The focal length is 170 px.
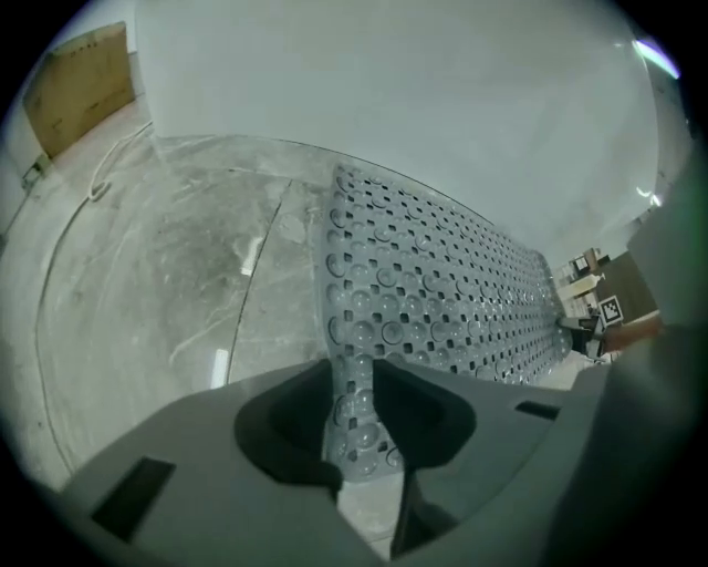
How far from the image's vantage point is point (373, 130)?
211 mm

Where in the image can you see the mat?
[443, 298]

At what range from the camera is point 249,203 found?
15.4 centimetres

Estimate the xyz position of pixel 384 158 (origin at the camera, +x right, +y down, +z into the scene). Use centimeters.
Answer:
(5.9, -21.5, 25.6)

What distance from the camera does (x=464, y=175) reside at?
26.0 cm

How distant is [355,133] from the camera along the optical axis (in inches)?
8.56

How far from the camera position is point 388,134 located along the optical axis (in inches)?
8.47

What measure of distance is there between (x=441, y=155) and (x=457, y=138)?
0.133ft

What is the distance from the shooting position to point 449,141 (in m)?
0.207

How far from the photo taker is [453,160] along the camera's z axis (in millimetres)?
237

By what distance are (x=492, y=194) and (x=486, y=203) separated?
2.7 cm

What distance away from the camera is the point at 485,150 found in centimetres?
20.3

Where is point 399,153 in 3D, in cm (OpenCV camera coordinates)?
(8.5, -22.0, 24.3)

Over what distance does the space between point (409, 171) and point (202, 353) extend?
38.5cm
